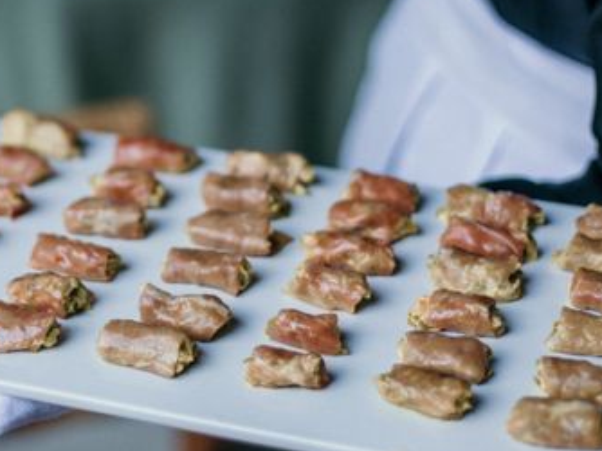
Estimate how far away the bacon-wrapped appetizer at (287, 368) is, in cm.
77.6
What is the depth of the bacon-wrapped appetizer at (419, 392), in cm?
75.0
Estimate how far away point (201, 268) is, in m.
0.876
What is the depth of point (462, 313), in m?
0.828
